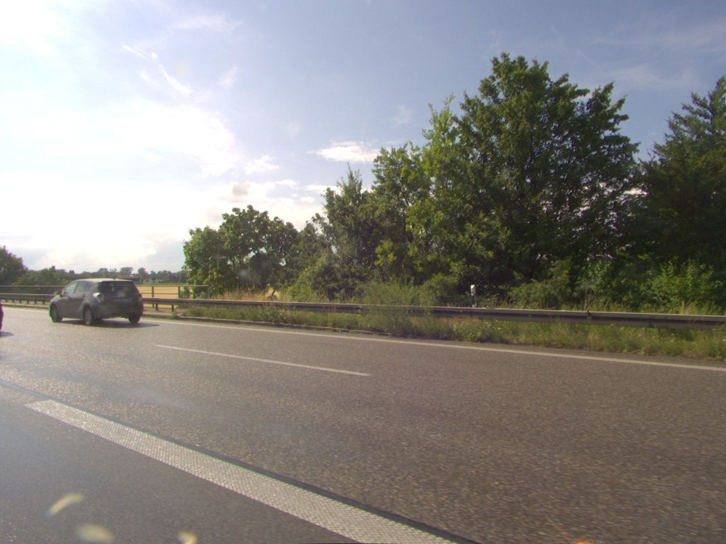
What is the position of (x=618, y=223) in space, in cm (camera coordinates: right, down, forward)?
(907, -165, 1618)

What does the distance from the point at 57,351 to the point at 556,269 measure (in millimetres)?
13184

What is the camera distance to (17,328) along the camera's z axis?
45.8 ft

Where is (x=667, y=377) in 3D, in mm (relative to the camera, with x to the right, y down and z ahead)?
(4663, 1560, 6972)

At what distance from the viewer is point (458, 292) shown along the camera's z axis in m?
15.9

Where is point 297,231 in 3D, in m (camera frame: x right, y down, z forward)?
(-4.58, -2.74, 30.98)

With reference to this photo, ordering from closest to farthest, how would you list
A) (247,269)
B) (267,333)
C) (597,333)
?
1. (597,333)
2. (267,333)
3. (247,269)

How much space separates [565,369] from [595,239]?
7639mm

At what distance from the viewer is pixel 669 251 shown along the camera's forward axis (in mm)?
13912

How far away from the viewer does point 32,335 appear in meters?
12.2

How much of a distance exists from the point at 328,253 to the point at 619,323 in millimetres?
12631

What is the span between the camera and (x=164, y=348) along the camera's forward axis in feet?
31.9

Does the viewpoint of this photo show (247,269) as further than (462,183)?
Yes

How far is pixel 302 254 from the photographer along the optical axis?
2481 centimetres

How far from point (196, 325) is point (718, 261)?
56.4ft

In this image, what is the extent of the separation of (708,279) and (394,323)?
7971 millimetres

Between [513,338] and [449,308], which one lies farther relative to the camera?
[449,308]

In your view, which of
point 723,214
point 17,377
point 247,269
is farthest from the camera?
point 247,269

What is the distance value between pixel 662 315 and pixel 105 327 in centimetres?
1562

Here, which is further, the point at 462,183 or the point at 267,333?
the point at 462,183

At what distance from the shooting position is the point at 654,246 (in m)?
15.1

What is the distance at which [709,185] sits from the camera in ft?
45.1

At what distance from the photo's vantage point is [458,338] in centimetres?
1179
